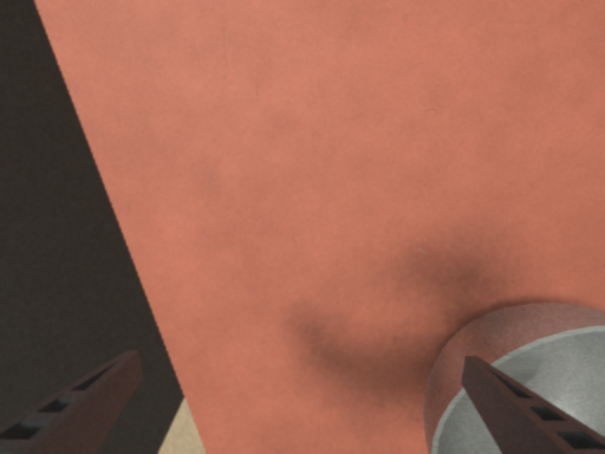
The distance separating the bowl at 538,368 from the fingertips is 21.4 cm.
To aim directly at the spot at 321,84, the end effector must shift, in its own camera frame, up.
Seen from the wrist camera, the spot at 541,355 is offset from the fingertips by 16.9 cm to the right.
Distance from the fingertips to the spot at 326,297: 10.9 cm.
To center on the spot at 321,84, the arm must translate right.
